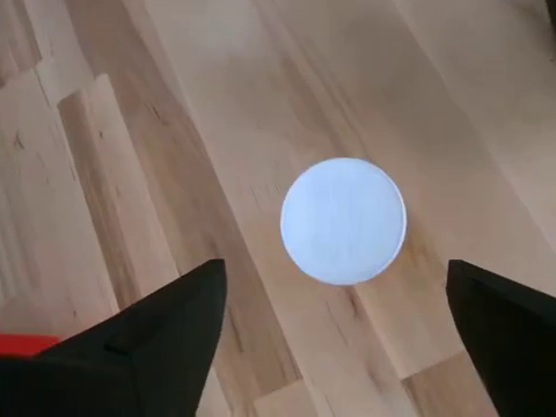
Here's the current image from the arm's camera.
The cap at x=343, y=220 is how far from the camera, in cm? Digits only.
13.0

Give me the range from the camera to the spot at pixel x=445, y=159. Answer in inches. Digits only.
7.2

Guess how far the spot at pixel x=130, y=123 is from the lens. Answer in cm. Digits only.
25.0

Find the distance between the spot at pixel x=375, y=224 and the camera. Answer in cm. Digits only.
12.6

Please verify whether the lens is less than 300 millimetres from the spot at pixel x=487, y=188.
yep

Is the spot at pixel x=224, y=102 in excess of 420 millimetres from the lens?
nope

